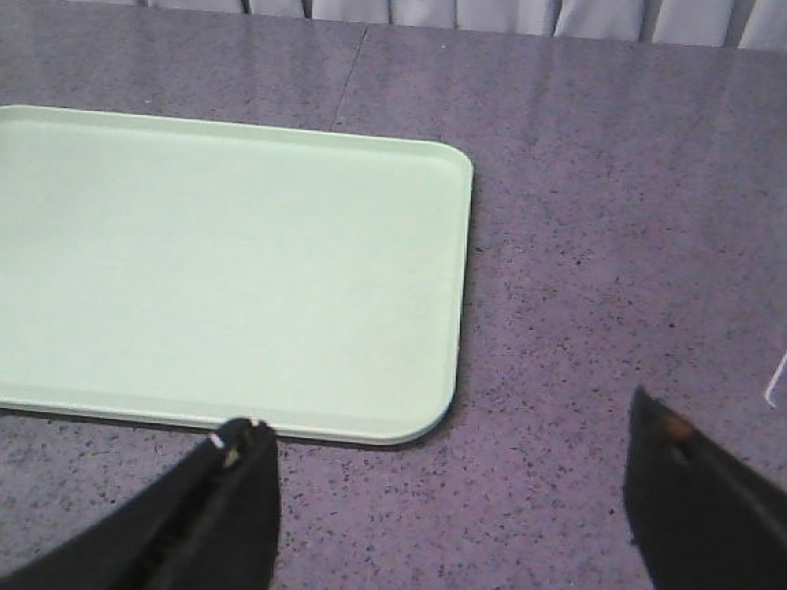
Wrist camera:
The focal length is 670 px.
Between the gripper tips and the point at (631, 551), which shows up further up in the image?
The gripper tips are further up in the image.

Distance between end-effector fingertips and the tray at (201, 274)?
Estimated at 12.5 inches.

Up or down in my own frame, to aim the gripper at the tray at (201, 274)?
Go down.

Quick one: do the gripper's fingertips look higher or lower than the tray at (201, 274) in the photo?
The gripper's fingertips are lower in the photo.

